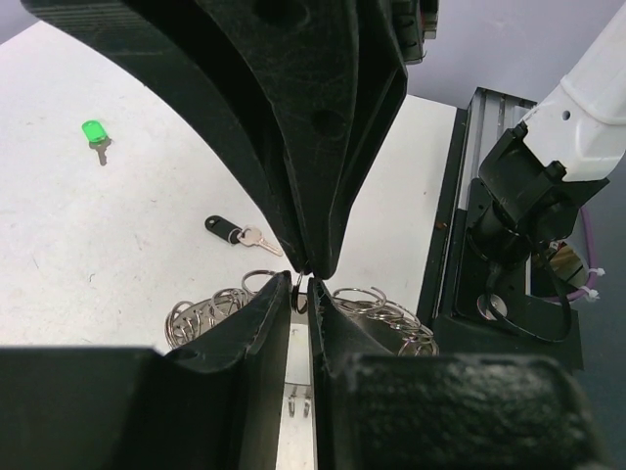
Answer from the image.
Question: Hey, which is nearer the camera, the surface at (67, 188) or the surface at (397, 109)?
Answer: the surface at (397, 109)

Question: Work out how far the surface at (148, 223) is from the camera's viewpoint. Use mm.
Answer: 420 millimeters

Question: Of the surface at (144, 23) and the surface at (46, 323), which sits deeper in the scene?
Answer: the surface at (46, 323)

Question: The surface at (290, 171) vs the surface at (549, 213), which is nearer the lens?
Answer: the surface at (290, 171)

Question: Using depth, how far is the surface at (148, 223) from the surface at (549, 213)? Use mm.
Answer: 389 millimeters

